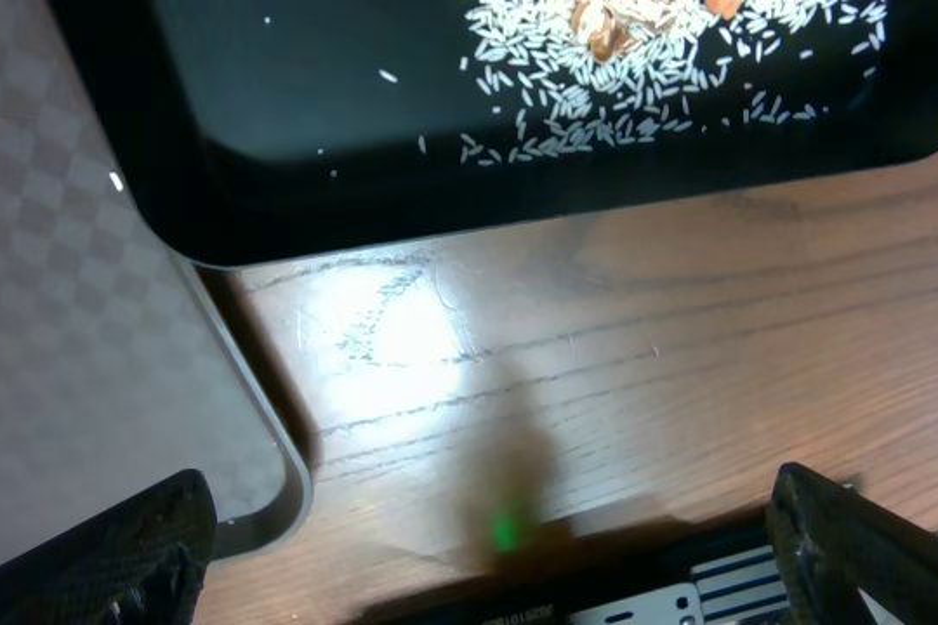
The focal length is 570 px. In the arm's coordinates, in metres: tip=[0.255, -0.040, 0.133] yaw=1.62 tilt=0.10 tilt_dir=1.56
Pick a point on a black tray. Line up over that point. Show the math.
Black tray: pixel (200, 75)
Where the gripper would land: (444, 242)
Gap right in the image ≈ -0.081 m
Gap up in the image ≈ 0.064 m
Image right, in the arm's axes = (cos(yaw), sin(yaw)) = (cos(1.62), sin(1.62)) = (-0.049, 0.999)
Image up, in the arm's axes = (-sin(yaw), cos(yaw)) = (-0.999, -0.049)
Move = gap right · image right + gap up · image up = -0.081 · (-0.049, 0.999) + 0.064 · (-0.999, -0.049) = (-0.060, -0.084) m
Target = tip + move = (0.255, -0.040) + (-0.060, -0.084) = (0.195, -0.124) m
Distance to move = √((-0.060)² + (-0.084)²) = 0.103 m
Lined up before the move (within 0.02 m)? 0.103 ≥ 0.02, so no
